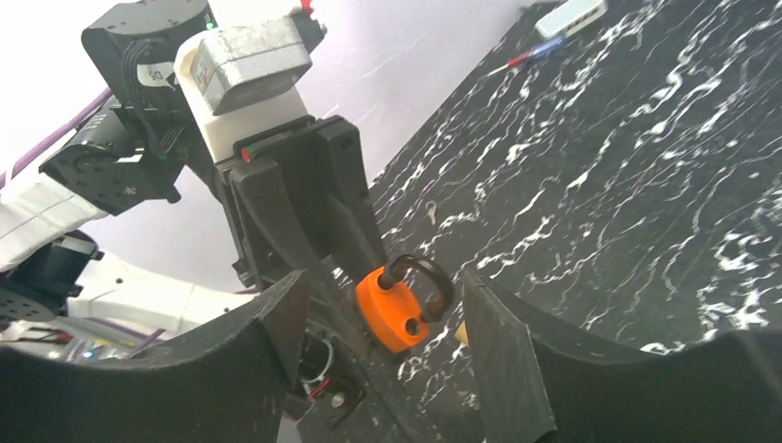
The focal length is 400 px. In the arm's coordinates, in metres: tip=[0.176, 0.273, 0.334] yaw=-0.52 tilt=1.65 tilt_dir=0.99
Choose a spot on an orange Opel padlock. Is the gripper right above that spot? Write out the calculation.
Orange Opel padlock: at (397, 318)
Going straight down, the gripper lands: below the picture
Offset right in the picture ≈ -0.025 m
Offset up in the picture ≈ 0.016 m
Picture right, in the arm's axes = (cos(yaw), sin(yaw)) = (cos(-0.52), sin(-0.52)) = (0.868, -0.497)
Picture up, in the arm's axes = (-sin(yaw), cos(yaw)) = (0.497, 0.868)
Move = offset right * picture right + offset up * picture up = -0.025 * (0.868, -0.497) + 0.016 * (0.497, 0.868) = (-0.014, 0.026) m
Goal = tip + move = (0.176, 0.273) + (-0.014, 0.026) = (0.162, 0.299) m
Distance to move = sqrt((-0.014)^2 + 0.026^2) = 0.030 m
Lined up (within 0.02 m)? 0.030 >= 0.02, so no
